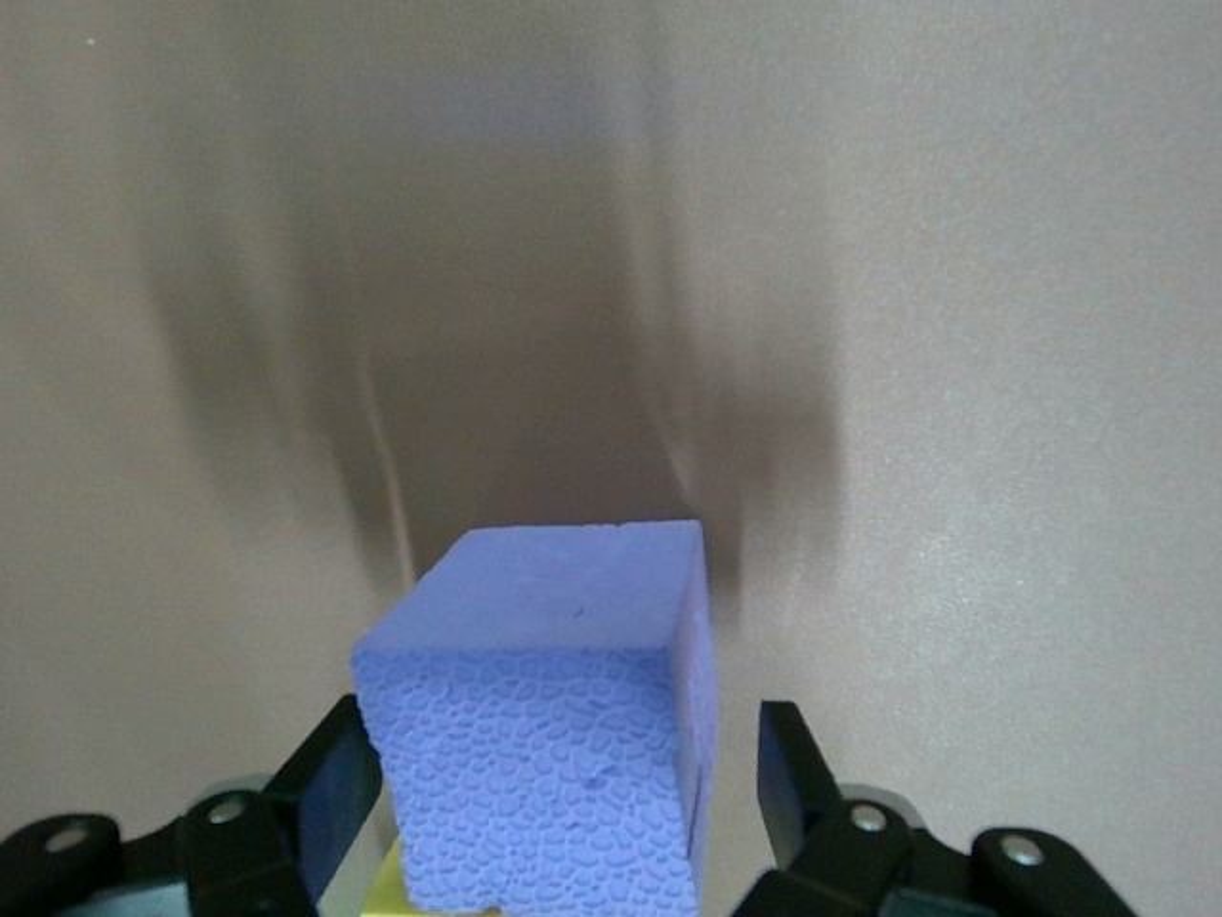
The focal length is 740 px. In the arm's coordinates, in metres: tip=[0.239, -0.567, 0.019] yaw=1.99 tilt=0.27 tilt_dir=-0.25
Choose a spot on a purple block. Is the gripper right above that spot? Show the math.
Purple block: pixel (556, 767)
Spot straight below the gripper: (570, 746)
Offset right in the image ≈ 0.007 m
Offset up in the image ≈ 0.023 m (measured in the arm's xy plane; from this camera angle, the point appears below the landing spot)
Image right, in the arm's axes = (cos(yaw), sin(yaw)) = (cos(1.99), sin(1.99)) = (-0.407, 0.913)
Image up, in the arm's axes = (-sin(yaw), cos(yaw)) = (-0.913, -0.407)
Move = offset right × image right + offset up × image up = 0.007 × (-0.407, 0.913) + 0.023 × (-0.913, -0.407) = (-0.024, -0.003) m
Goal = tip + move = (0.239, -0.567) + (-0.024, -0.003) = (0.215, -0.570) m
Length of the move = √((-0.024)² + (-0.003)²) = 0.024 m
Lined up (within 0.02 m)? 0.024 ≥ 0.02, so no
